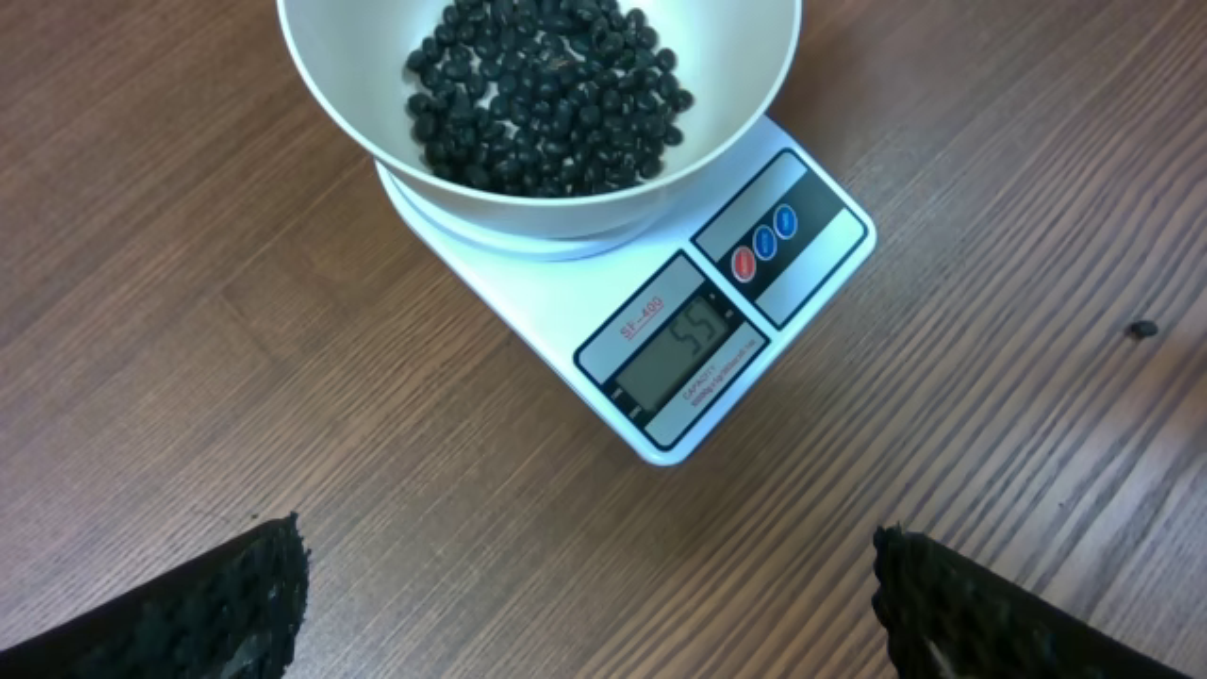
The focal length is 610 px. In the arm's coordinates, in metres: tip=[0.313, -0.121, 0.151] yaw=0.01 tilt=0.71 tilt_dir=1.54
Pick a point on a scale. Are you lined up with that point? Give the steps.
Scale: at (661, 308)
Where the gripper would land, going straight down: (586, 520)
Offset right in the image ~ 0.030 m
Offset up in the image ~ 0.087 m
Image right, in the arm's axes = (cos(yaw), sin(yaw)) = (cos(0.01), sin(0.01)) = (1.000, 0.010)
Image up, in the arm's axes = (-sin(yaw), cos(yaw)) = (-0.010, 1.000)
Move = offset right * image right + offset up * image up = 0.030 * (1.000, 0.010) + 0.087 * (-0.010, 1.000) = (0.029, 0.087) m
Target = tip + move = (0.313, -0.121) + (0.029, 0.087) = (0.342, -0.034) m
Length of the move = sqrt(0.029**2 + 0.087**2) = 0.092 m
Lined up (within 0.02 m)? 0.092 >= 0.02, so no
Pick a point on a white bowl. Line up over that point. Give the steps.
White bowl: at (353, 38)
Where the gripper would land, going straight down: (586, 520)
Offset right in the image ~ -0.086 m
Offset up in the image ~ 0.166 m
Image right, in the arm's axes = (cos(yaw), sin(yaw)) = (cos(0.01), sin(0.01)) = (1.000, 0.010)
Image up, in the arm's axes = (-sin(yaw), cos(yaw)) = (-0.010, 1.000)
Move = offset right * image right + offset up * image up = -0.086 * (1.000, 0.010) + 0.166 * (-0.010, 1.000) = (-0.088, 0.165) m
Target = tip + move = (0.313, -0.121) + (-0.088, 0.165) = (0.225, 0.044) m
Length of the move = sqrt((-0.088)**2 + 0.165**2) = 0.187 m
Already lined up (within 0.02 m)? 0.187 >= 0.02, so no
